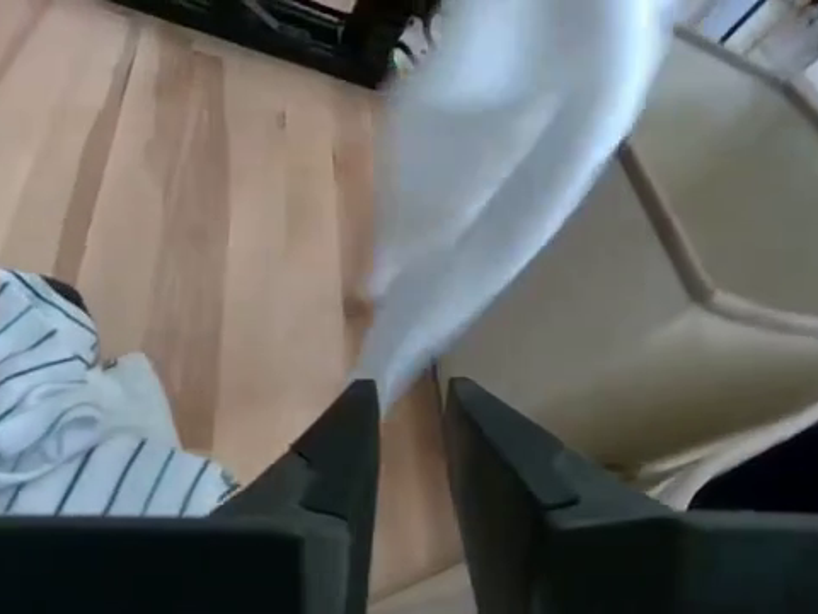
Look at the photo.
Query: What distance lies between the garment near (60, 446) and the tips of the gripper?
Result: 19.8 cm
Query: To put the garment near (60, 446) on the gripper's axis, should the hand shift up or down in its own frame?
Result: down
